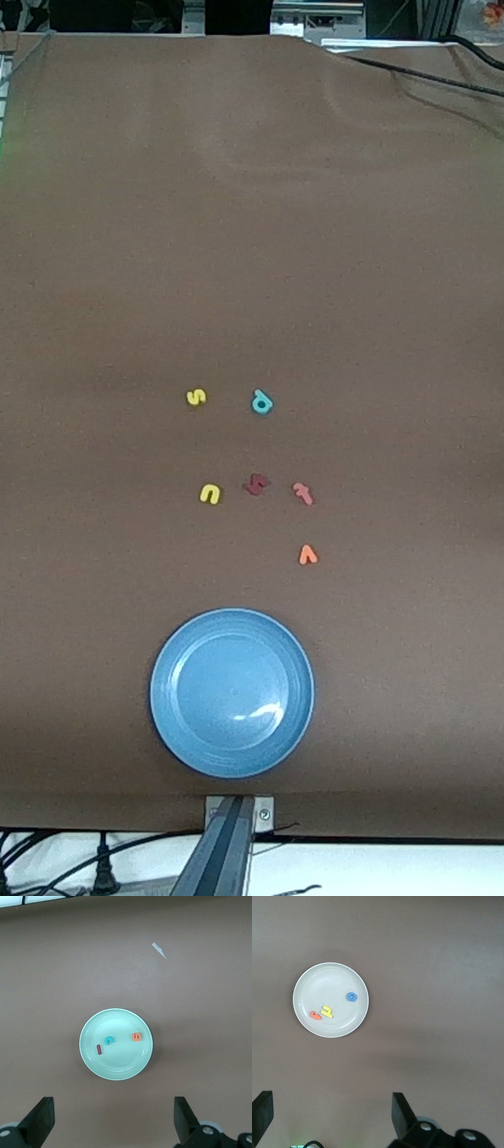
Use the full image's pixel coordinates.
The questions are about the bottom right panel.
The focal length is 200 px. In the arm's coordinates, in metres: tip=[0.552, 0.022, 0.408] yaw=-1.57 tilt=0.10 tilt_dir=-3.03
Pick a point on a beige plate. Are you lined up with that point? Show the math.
Beige plate: at (330, 980)
Going straight down, the gripper lands at: (340, 1013)
Offset right in the image ≈ -0.026 m
Offset up in the image ≈ 0.091 m
Image right, in the arm's axes = (cos(yaw), sin(yaw)) = (cos(-1.57), sin(-1.57)) = (0.001, -1.000)
Image up, in the arm's axes = (-sin(yaw), cos(yaw)) = (1.000, 0.001)
Move = offset right × image right + offset up × image up = -0.026 × (0.001, -1.000) + 0.091 × (1.000, 0.001) = (0.091, 0.026) m
Target = tip + move = (0.552, 0.022) + (0.091, 0.026) = (0.643, 0.048) m
Length of the move = √(0.091² + 0.026²) = 0.095 m
Lined up (within 0.02 m)? 0.095 ≥ 0.02, so no
